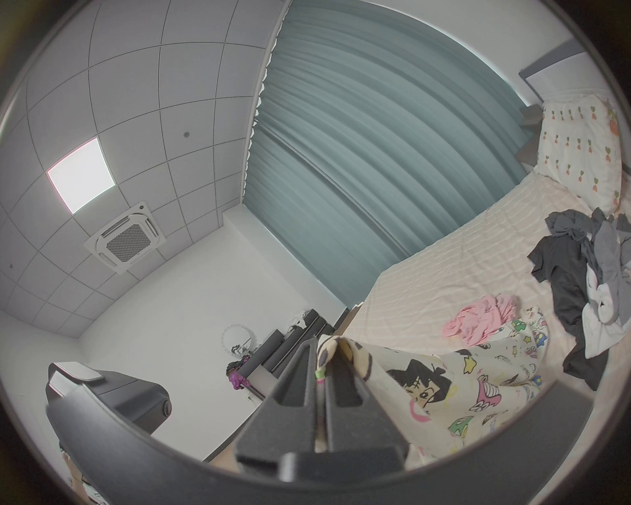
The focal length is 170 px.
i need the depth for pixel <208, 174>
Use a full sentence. The range from the camera to pixel <208, 174> is 2.04 m.
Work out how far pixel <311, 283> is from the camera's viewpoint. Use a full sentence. Seen from the camera, pixel <311, 283> lies at a depth of 2.94 m.
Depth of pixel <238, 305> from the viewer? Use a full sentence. The camera depth at pixel <238, 305> is 2.62 m.
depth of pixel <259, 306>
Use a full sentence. From the look of it, pixel <259, 306> is 2.72 m from the camera.
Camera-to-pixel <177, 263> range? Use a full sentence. From the lens, pixel <177, 263> is about 2.53 m away.
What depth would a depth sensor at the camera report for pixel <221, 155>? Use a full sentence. The camera's distance to pixel <221, 155> comes out to 1.96 m.
